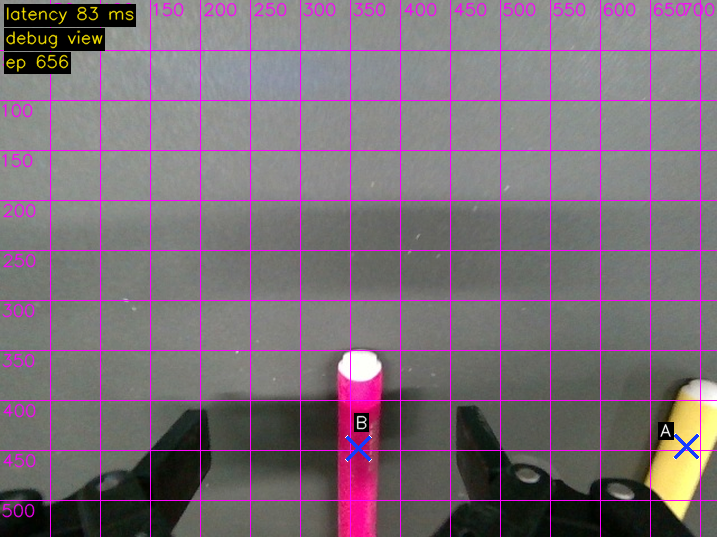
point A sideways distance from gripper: 0.136 m to the right
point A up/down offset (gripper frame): 0.005 m down
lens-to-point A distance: 0.167 m
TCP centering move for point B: 0.009 m to the right, then 0.000 m down
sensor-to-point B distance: 0.156 m
